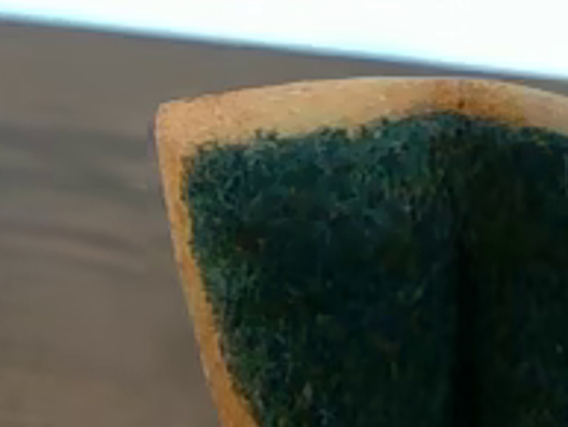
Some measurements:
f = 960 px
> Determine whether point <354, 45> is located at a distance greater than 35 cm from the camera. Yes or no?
Yes.
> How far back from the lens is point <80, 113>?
~50 cm.
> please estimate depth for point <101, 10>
~53 cm.
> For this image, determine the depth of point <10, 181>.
~47 cm.
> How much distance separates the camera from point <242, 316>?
~8 cm.
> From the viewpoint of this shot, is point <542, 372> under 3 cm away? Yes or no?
No.
